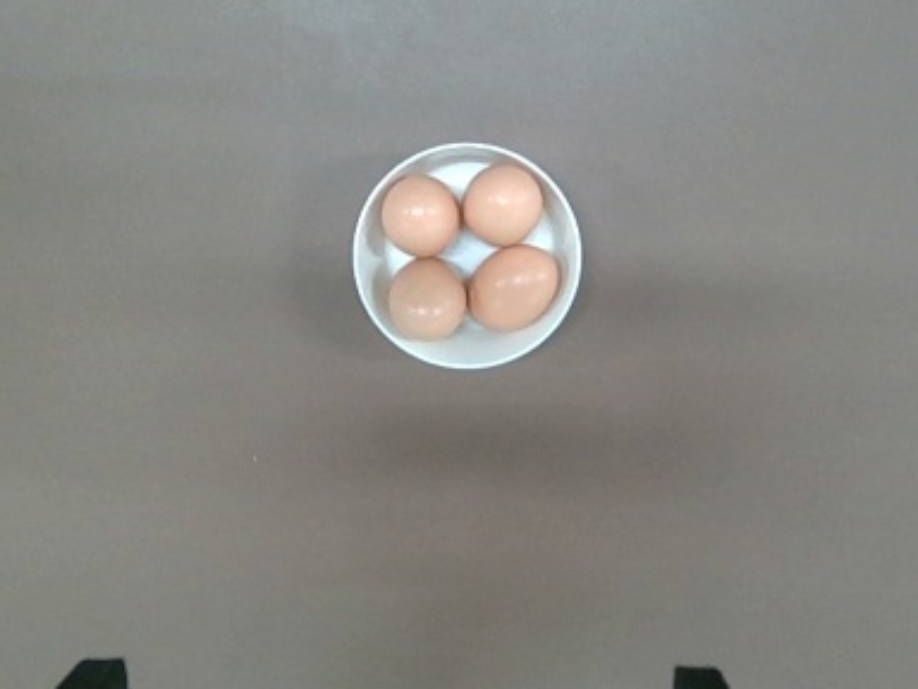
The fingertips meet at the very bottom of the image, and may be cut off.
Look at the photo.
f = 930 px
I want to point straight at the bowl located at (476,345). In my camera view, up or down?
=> up
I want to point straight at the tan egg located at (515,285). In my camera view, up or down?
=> up
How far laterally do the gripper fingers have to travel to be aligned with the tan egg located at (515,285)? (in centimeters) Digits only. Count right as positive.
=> 3.8
